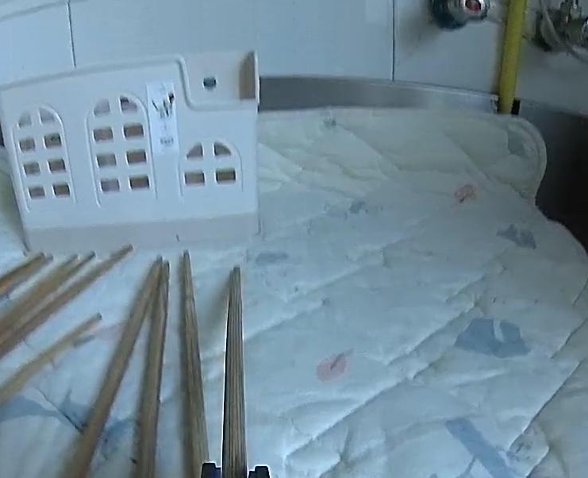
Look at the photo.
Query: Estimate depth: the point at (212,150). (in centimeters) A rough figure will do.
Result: around 34 centimetres
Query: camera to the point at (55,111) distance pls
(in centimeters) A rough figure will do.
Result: around 31 centimetres
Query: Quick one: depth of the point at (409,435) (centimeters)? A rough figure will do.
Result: around 19 centimetres
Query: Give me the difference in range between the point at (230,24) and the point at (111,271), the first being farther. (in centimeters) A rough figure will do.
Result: around 15 centimetres
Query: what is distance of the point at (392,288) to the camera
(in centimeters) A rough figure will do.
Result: around 31 centimetres
